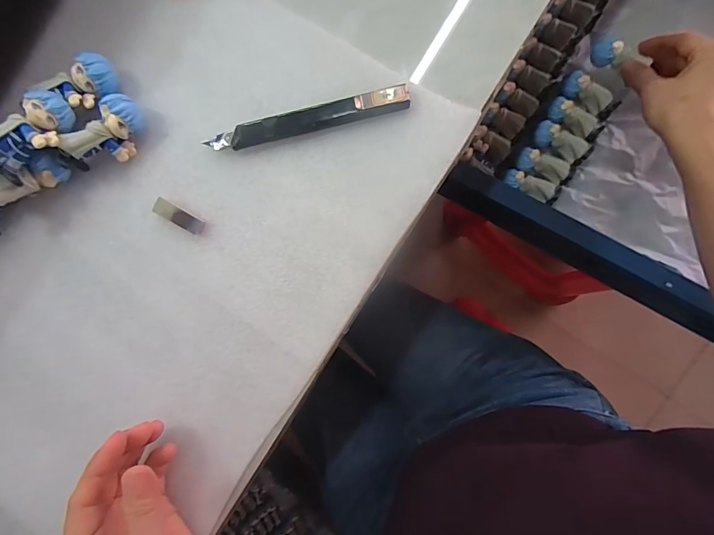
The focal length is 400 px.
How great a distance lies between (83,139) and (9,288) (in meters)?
0.129

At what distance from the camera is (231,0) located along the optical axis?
283mm

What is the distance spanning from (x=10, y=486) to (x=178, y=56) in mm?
336

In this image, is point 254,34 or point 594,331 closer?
point 254,34

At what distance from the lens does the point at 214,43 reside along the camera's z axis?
284mm

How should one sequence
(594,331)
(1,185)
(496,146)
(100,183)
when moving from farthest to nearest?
(594,331), (496,146), (100,183), (1,185)

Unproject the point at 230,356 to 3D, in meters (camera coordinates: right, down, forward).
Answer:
(-0.087, 0.061, 0.274)

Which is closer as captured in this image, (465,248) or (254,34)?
(254,34)

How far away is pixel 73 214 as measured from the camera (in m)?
0.291

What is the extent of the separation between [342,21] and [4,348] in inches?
13.29

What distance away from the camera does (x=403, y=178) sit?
263mm

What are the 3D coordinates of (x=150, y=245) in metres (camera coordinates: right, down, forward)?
(-0.146, -0.016, 0.282)

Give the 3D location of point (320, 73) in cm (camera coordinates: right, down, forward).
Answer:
(-2.5, -13.2, 27.5)

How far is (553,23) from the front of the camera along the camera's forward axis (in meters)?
0.450

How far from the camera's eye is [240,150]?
274 millimetres

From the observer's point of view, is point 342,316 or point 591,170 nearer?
point 342,316

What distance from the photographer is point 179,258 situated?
0.915 feet

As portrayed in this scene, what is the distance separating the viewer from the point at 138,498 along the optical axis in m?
0.218

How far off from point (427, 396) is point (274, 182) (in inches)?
12.32

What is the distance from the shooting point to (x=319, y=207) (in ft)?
0.885

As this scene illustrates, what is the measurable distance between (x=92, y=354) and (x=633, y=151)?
549 millimetres

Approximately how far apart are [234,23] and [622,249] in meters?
0.398

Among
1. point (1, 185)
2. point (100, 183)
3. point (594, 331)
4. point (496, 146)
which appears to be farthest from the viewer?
point (594, 331)
